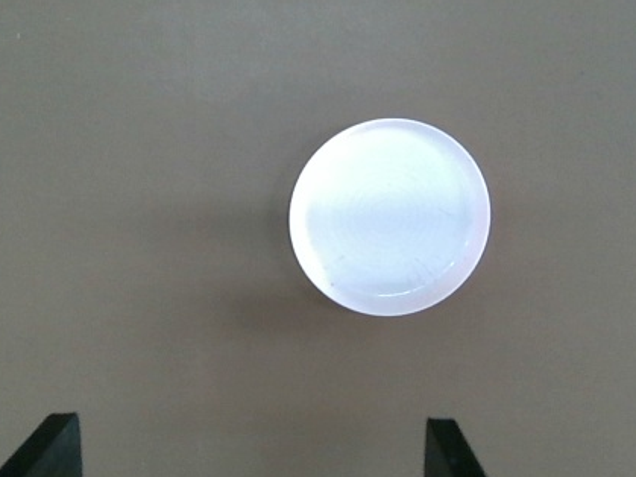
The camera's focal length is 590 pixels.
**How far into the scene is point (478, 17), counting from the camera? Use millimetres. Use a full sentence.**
The camera sees point (478, 17) at a depth of 525 millimetres.

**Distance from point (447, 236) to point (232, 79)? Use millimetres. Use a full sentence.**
Measured point to point, point (232, 79) and point (447, 236) are 246 millimetres apart.

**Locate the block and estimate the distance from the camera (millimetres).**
I can't find the block in this picture.

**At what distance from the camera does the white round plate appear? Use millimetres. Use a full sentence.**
From the lens, the white round plate is about 554 millimetres away.

